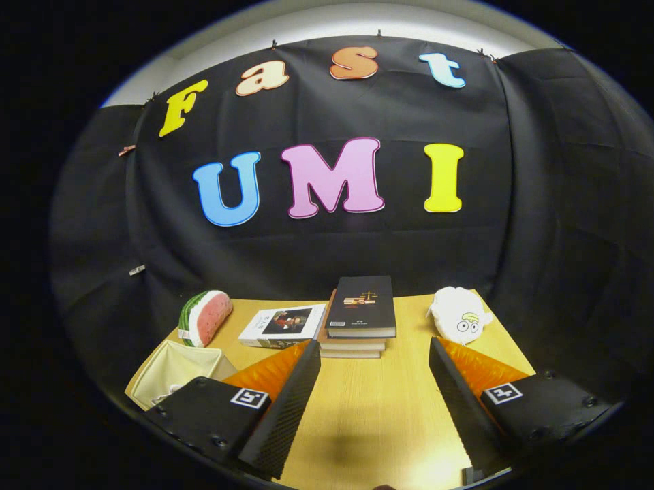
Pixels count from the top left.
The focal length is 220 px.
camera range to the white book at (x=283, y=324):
23.7 inches.
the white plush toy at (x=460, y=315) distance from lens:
17.3 inches.
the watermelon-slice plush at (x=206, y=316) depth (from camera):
24.7 inches.
